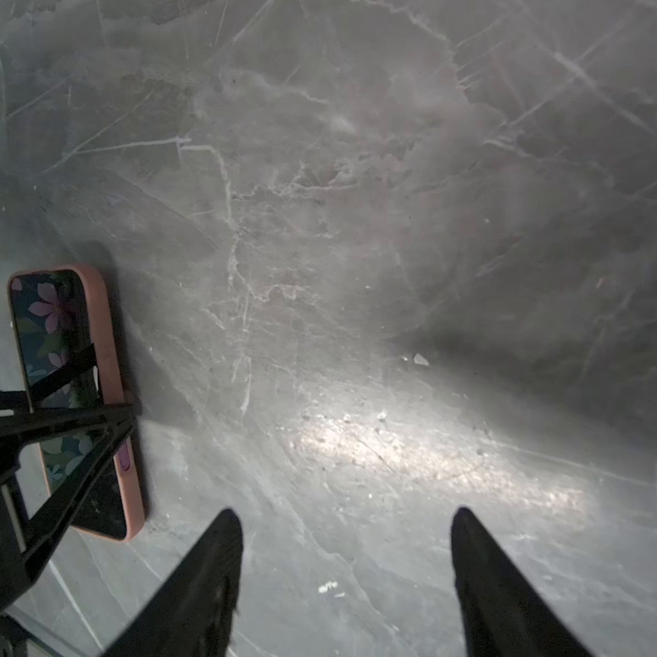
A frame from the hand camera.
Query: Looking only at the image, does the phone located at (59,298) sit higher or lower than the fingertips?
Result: higher
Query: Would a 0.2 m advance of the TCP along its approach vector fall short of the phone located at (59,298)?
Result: no
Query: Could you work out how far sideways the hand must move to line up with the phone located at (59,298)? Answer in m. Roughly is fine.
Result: 0.15 m to the left
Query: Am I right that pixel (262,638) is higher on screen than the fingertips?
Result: no
